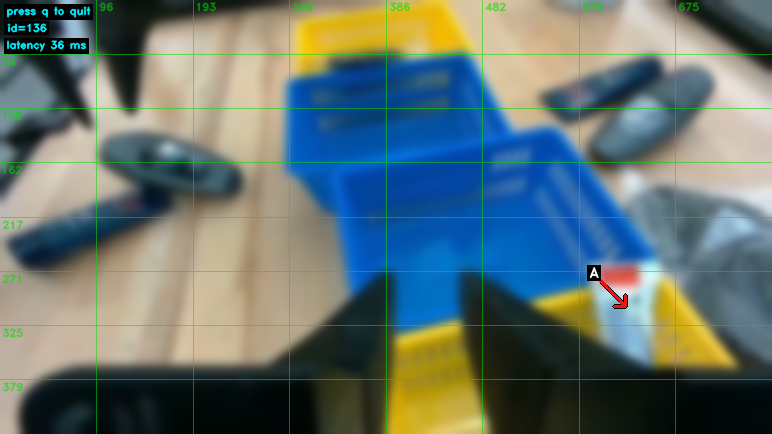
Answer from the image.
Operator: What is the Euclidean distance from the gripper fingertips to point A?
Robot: ~0.117 metres
